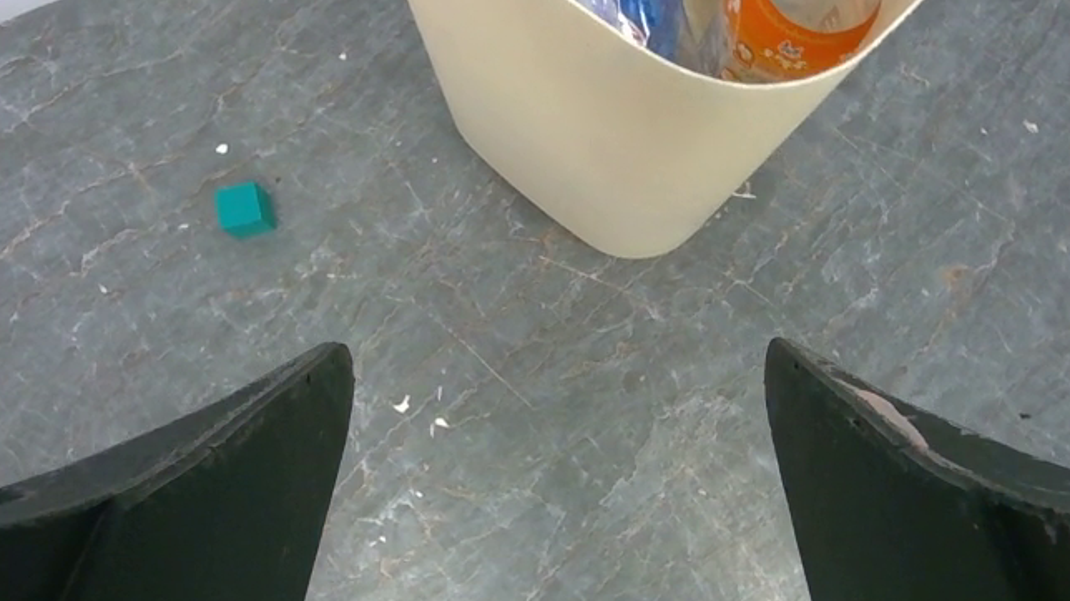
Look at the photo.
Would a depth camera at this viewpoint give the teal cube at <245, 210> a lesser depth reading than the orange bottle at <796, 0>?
no
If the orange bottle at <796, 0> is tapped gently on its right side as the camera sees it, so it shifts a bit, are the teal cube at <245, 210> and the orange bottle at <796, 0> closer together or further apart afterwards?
closer together
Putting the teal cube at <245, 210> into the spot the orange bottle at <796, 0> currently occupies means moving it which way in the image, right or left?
right
